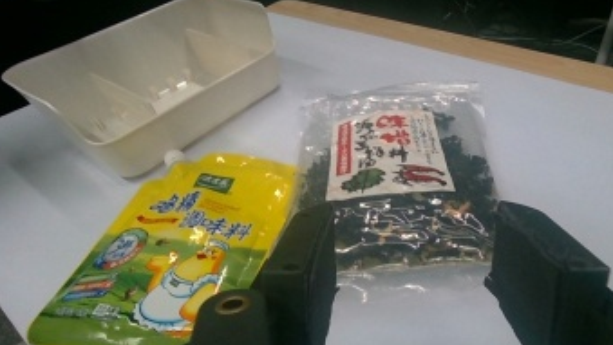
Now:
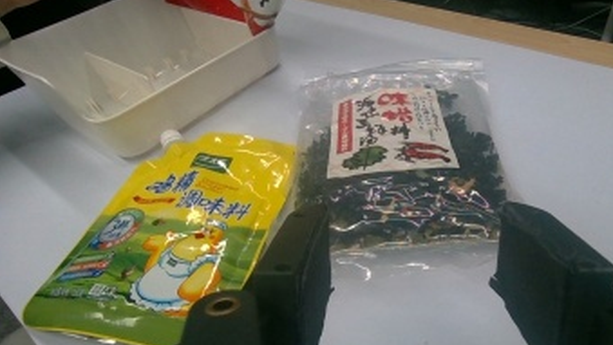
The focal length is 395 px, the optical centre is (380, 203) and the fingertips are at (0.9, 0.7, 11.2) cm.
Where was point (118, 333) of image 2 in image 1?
out of view
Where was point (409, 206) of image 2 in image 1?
[406, 229]
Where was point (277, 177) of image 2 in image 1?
[278, 198]
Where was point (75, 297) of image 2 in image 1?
[79, 316]
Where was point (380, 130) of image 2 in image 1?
[378, 153]
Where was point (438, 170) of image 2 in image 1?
[434, 194]
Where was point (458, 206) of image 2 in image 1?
[453, 230]
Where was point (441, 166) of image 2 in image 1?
[438, 189]
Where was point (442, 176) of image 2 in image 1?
[438, 199]
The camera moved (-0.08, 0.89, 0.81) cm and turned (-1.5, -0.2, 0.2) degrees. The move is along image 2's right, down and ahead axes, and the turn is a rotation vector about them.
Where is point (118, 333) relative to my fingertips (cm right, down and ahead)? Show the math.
In image 1: out of view, so can't triangulate
Depth ≈ 23.9 cm
Right of the camera ≈ -16.1 cm
Down from the camera ≈ 7.9 cm
From the fingertips = (right, down, depth) - fingertips = (-16.1, 7.9, 23.9) - (0.9, 0.7, 11.2) = (-17.0, 7.2, 12.7) cm
Between the fingers? no
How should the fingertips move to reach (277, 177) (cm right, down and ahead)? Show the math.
In image 1: (278, 198)
Lens distortion: small
Corrected for the turn = (278, 198) rotated by (1.5, 0.2, -0.2) degrees = (279, 188)
Parallax in y = 188 - 177 = 11 px
Pixels from centre = 188 - 203 = -15 px
Depth = (focal length · move down - pixels from centre · move ahead) / parallax = (395 · 0.89 - (-15) · 0.81) / 11 = (351.55 - (-12.15)) / 11 = 363.7 / 11 = 33.1 cm
Right of the camera = (x - centre x) · depth / focal length = (277 - 380) · 33.1 / 395 = -8.6 cm
Down from the camera = (y - centre y) · depth / focal length = (177 - 203) · 33.1 / 395 = -2.2 cm
From the fingertips = (right, down, depth) - fingertips = (-8.6, -2.2, 33.1) - (0.9, 0.7, 11.2) = (-9.5, -2.9, 21.9) cm
Between the fingers? no
